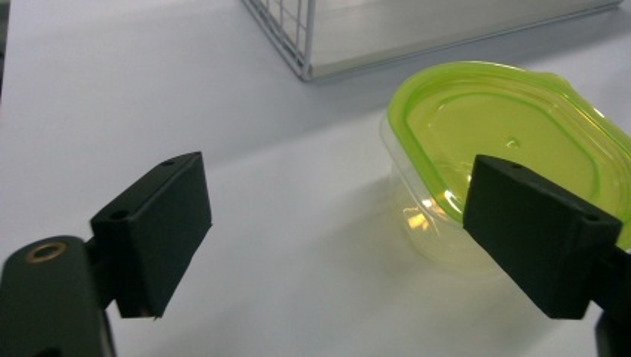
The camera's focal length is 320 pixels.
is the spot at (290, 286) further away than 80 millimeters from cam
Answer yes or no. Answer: Yes
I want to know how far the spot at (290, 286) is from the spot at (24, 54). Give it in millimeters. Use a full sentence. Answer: As the crow flies, the spot at (290, 286) to the spot at (24, 54) is 255 millimeters.
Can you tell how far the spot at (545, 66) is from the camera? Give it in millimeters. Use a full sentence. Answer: From the lens, the spot at (545, 66) is about 281 millimeters away.
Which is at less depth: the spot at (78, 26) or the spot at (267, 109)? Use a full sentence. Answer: Checking the spot at (78, 26) against the spot at (267, 109), the one with less depth is the spot at (267, 109).
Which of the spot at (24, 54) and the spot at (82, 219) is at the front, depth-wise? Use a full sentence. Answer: Out of the spot at (24, 54) and the spot at (82, 219), closest to the camera is the spot at (82, 219).
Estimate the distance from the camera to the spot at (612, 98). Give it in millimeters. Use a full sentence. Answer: The camera sees the spot at (612, 98) at a depth of 261 millimeters.
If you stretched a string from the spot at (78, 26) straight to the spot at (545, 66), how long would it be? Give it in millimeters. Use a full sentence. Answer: The estimated distance from the spot at (545, 66) to the spot at (78, 26) is 394 millimeters.
